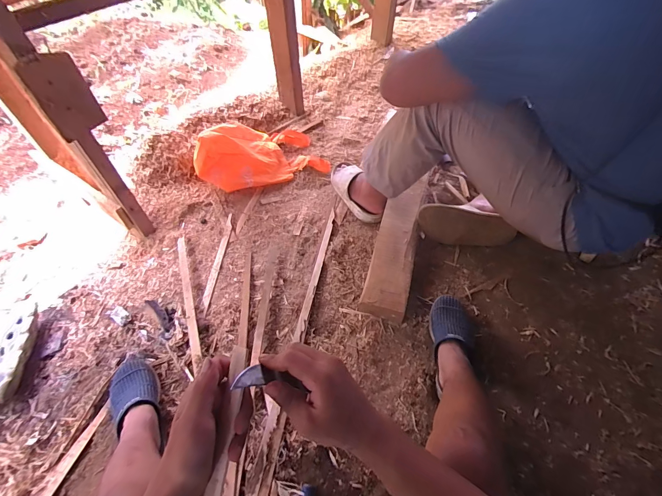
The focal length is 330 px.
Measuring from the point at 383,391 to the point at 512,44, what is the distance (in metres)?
0.767

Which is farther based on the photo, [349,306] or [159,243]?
[159,243]

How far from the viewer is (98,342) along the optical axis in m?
0.935

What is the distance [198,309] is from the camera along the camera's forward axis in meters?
0.965

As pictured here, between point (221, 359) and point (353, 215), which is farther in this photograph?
point (353, 215)

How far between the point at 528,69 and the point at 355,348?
2.343ft

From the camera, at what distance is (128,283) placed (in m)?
1.075

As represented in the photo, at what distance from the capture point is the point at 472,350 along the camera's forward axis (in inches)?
31.68

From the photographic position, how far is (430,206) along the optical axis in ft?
3.371

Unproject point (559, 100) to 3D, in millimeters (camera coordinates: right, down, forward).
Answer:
(432, -278, 630)

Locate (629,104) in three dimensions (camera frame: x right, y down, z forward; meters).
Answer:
(0.507, -0.245, 0.567)

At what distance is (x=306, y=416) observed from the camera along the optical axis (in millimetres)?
328

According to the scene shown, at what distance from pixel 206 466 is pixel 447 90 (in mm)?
724

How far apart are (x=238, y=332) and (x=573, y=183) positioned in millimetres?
863

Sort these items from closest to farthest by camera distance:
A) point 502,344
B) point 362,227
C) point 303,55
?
point 502,344, point 362,227, point 303,55

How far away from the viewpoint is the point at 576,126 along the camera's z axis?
62.8 cm

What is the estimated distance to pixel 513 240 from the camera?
1.043 metres

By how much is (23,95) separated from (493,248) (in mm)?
1571

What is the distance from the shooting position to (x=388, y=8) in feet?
5.848

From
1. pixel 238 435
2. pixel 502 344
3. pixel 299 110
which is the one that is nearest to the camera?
pixel 238 435

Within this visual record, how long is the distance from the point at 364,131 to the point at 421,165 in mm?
722

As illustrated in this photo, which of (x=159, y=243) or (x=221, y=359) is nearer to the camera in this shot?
(x=221, y=359)

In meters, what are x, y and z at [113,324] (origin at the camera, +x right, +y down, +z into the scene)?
(-0.635, 0.225, 0.975)
